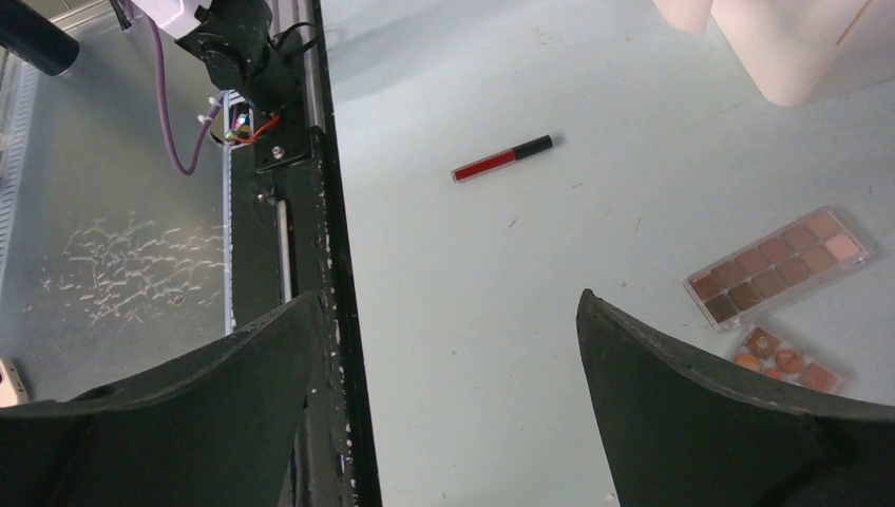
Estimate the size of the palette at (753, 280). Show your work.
True span ≈ 13.4 cm
Endpoints: (699, 308), (850, 231)
Span in pixels = √((850 − 699)² + (308 − 231)²) = 169 px
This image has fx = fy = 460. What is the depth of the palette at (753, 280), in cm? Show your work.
Depth = focal length × true span / span in pixels = 460 × 13.4 / 169 = 36.5 cm
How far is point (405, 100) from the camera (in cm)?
51.8
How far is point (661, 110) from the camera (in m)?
0.438
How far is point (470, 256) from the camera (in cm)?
43.9
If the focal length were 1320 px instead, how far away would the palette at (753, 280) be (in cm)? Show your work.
Depth = focal length × true span / span in pixels = 1320 × 13.4 / 169 = 104.7 cm
